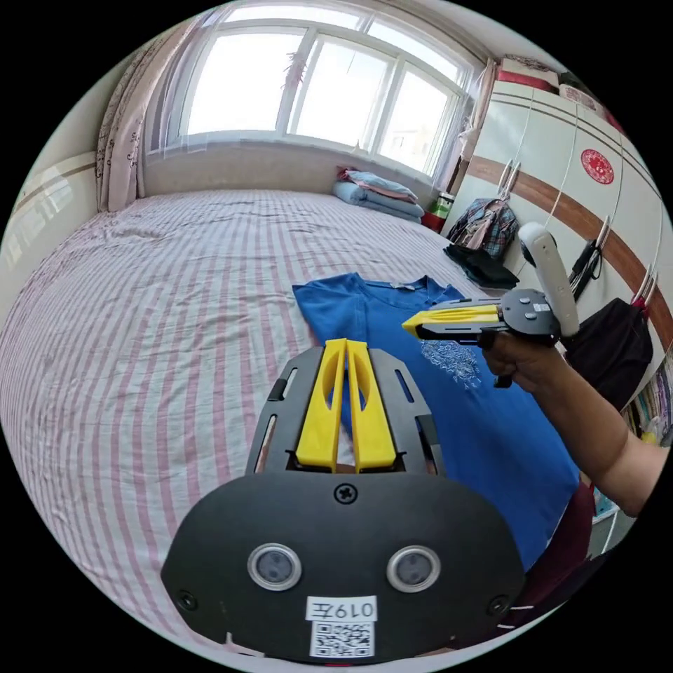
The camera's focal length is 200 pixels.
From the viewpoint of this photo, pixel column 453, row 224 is 1.977 m away.
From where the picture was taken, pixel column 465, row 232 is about 1.691 m away.
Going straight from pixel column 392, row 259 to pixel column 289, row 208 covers 0.712 m.
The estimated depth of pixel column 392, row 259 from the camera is 0.746 m.
